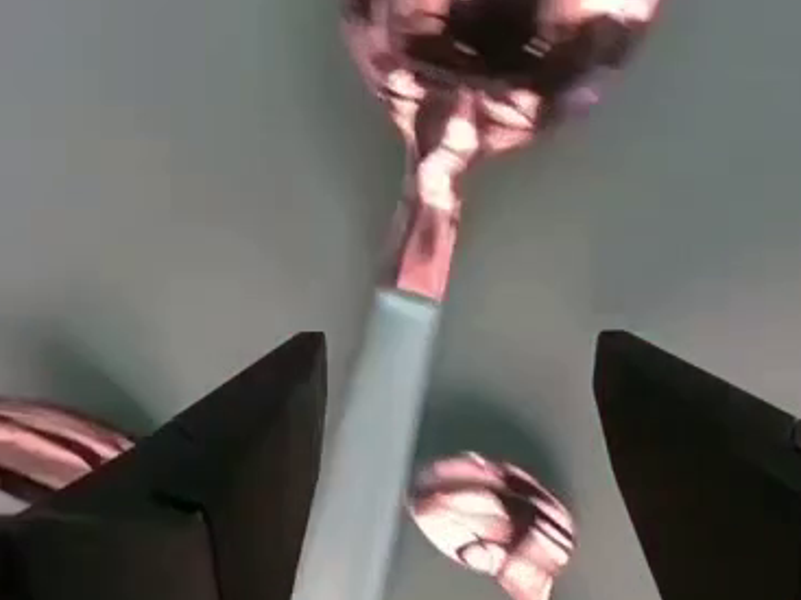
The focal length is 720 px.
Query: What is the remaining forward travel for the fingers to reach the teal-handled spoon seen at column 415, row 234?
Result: 1.1 centimetres
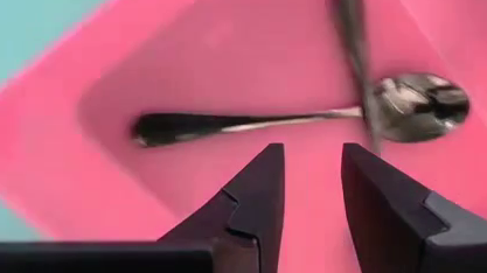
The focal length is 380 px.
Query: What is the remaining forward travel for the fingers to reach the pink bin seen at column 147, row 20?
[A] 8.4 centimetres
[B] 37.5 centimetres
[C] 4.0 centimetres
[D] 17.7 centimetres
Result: [A] 8.4 centimetres
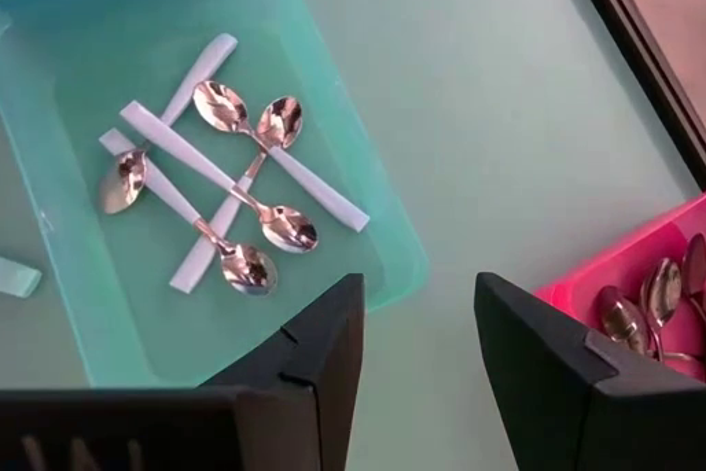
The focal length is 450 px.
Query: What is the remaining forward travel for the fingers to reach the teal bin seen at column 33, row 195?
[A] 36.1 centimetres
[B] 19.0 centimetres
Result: [B] 19.0 centimetres
